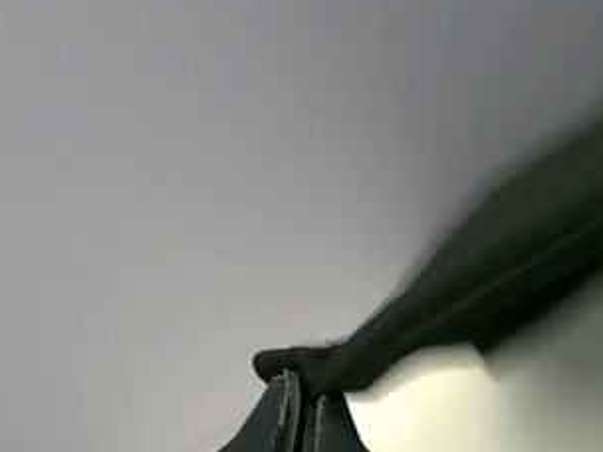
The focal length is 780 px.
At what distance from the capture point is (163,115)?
0.327 meters

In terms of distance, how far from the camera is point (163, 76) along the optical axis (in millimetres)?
314

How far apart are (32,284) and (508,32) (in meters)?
0.251

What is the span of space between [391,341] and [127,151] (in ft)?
0.631

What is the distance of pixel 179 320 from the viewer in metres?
0.425

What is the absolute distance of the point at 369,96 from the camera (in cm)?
36.2

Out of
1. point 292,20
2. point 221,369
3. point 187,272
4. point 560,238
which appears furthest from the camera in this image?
point 221,369

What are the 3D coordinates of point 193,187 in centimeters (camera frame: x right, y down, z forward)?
(-4.9, -1.7, 36.1)

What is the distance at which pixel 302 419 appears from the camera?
11.8 cm

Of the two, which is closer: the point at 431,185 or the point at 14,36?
the point at 14,36

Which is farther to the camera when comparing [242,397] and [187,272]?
[242,397]

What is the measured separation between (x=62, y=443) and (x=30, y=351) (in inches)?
3.80

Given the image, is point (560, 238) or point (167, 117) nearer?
point (560, 238)

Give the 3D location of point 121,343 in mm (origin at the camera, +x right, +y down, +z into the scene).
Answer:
(-97, 65, 422)

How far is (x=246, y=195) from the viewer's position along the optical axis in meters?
0.377

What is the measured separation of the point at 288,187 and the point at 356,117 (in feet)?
0.156

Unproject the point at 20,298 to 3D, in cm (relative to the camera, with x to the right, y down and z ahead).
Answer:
(-13.2, 3.5, 37.0)

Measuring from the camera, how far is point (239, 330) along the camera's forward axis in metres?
0.451

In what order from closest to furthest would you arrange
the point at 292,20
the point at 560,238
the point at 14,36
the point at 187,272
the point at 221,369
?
the point at 560,238 → the point at 14,36 → the point at 292,20 → the point at 187,272 → the point at 221,369

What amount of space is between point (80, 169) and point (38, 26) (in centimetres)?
6.8

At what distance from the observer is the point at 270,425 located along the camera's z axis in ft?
0.371

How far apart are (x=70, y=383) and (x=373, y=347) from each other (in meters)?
0.301

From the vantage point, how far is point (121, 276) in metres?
0.385
